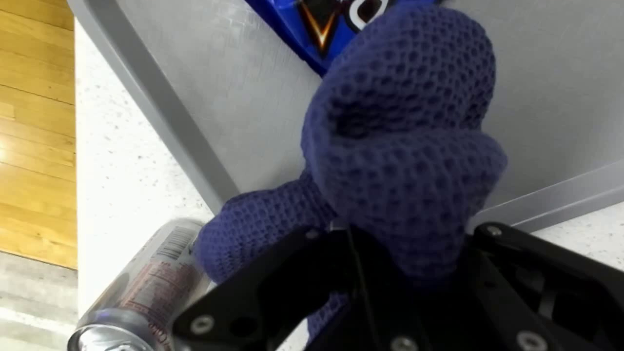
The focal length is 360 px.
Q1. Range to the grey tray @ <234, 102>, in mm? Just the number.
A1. 238

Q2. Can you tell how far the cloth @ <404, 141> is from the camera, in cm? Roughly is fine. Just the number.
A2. 10

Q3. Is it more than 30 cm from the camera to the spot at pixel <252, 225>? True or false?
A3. false

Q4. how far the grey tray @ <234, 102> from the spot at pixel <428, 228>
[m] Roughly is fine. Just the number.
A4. 0.18

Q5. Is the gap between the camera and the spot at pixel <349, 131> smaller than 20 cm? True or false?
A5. true

